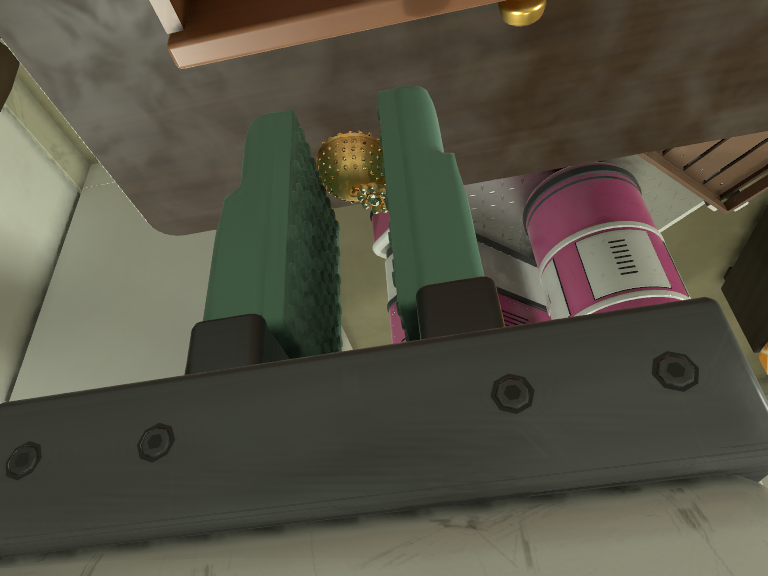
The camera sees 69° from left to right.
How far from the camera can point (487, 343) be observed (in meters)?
0.067

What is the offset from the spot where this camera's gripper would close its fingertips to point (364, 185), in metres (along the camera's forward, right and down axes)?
(-0.010, 0.002, 0.006)

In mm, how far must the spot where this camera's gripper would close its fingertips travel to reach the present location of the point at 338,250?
20

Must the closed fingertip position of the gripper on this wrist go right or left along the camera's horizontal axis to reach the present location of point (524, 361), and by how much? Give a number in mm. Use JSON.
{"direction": "right", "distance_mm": 23}

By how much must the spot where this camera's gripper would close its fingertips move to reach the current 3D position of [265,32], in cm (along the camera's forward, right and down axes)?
(2.1, -2.5, -4.1)

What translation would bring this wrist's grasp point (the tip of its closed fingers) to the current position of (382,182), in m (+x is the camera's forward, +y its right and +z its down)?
(-0.005, 0.006, 0.005)

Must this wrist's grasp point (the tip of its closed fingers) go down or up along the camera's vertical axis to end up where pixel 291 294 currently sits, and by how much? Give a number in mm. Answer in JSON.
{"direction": "down", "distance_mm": 29}

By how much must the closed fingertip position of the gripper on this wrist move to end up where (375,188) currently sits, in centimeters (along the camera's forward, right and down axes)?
(-1.1, 0.5, 0.7)

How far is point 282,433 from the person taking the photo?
0.215 feet

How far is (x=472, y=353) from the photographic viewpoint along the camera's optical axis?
0.067 meters

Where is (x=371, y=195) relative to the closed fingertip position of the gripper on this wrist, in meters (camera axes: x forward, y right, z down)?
(-0.009, 0.004, 0.008)

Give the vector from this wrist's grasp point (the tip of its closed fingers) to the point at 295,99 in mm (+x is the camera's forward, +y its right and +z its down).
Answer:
(213, -48, -88)

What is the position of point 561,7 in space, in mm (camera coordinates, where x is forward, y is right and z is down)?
(306, 97, -154)

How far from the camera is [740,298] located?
1751mm

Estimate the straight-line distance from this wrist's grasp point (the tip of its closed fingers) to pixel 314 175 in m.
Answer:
0.010

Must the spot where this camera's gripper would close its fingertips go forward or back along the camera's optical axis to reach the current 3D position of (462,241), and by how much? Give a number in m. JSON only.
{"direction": "back", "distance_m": 0.043}

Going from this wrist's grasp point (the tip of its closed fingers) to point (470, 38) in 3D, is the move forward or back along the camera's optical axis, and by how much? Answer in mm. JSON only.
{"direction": "forward", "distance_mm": 189}
